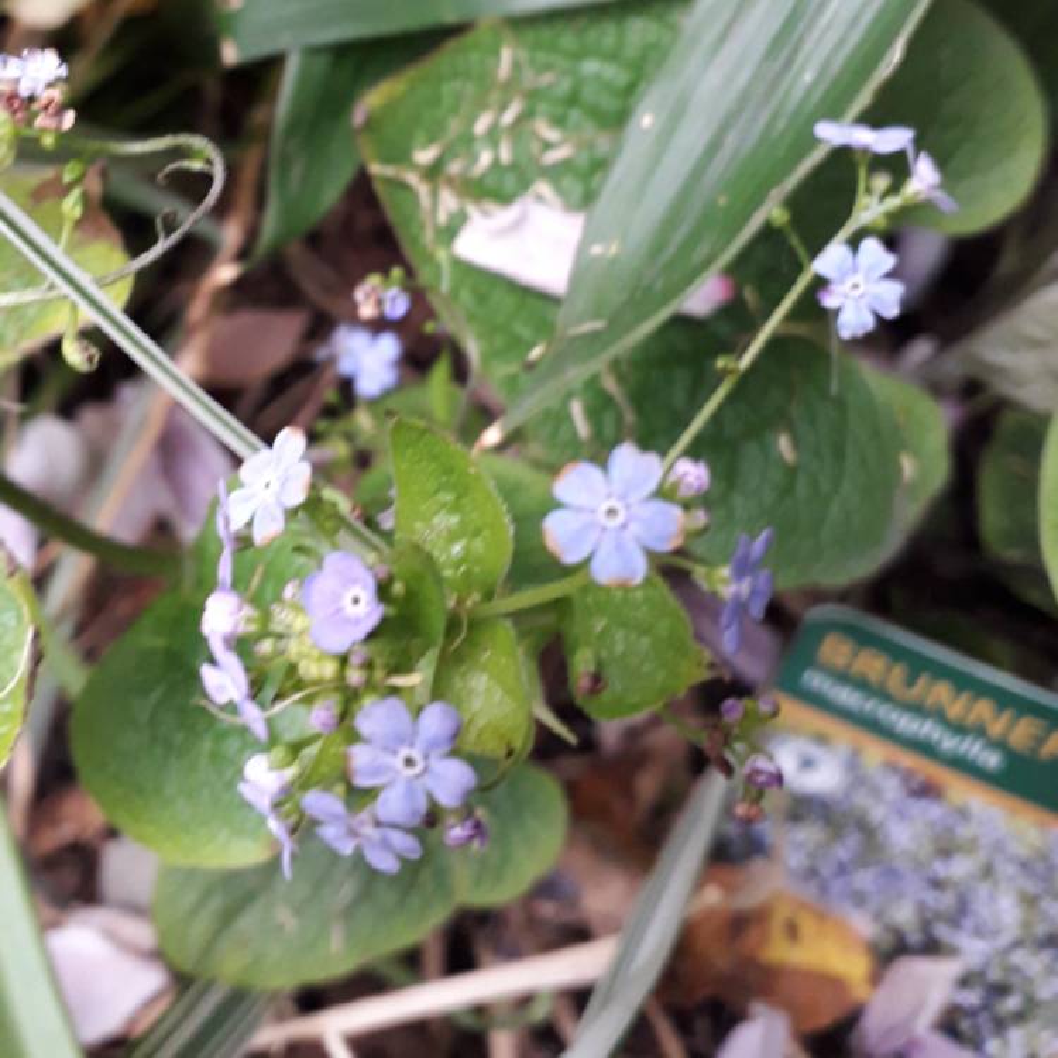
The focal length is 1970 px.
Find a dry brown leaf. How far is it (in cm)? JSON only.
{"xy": [770, 955], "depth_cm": 18.1}
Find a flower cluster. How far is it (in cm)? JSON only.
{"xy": [327, 690], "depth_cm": 14.0}
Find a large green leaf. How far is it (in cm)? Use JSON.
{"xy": [659, 363], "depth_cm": 17.6}
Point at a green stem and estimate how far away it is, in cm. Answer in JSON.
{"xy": [751, 353], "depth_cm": 14.3}
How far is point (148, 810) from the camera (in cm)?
16.6
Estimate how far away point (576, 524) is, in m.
0.135
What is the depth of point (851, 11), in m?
0.155
